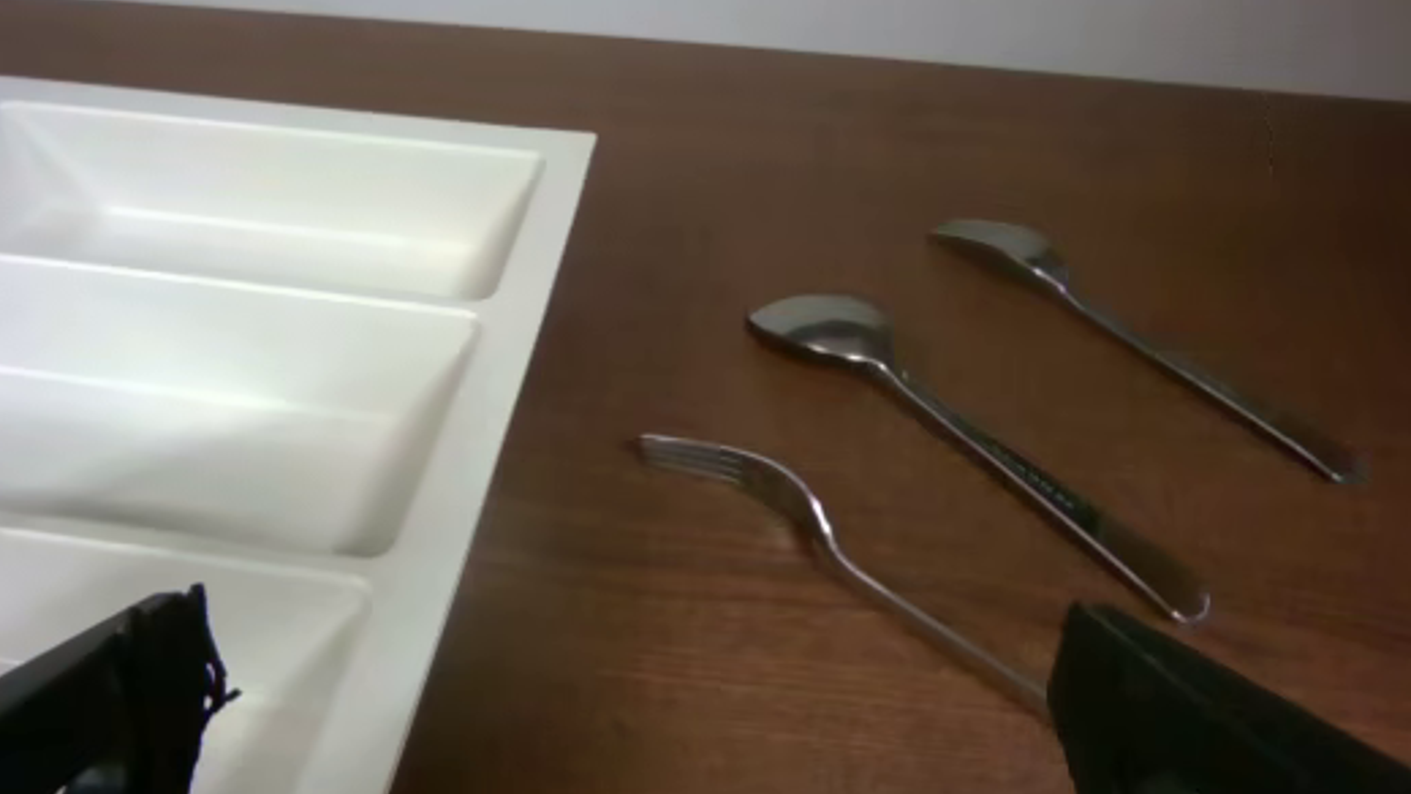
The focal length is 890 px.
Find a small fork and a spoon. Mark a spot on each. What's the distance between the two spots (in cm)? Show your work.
Small fork: at (762, 479), depth ≈ 30.5 cm
Spoon: at (825, 324), depth ≈ 35.6 cm
Difference in the image plane ≈ 6.3 cm
Depth difference = 35.6 − 30.5 = 5.1 cm
Distance = √(difference in the image plane² + depth difference²) = √(6.3² + 5.1²) = 8.1 cm
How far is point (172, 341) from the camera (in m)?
0.315
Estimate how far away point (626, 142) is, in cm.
48.5
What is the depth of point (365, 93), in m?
0.515
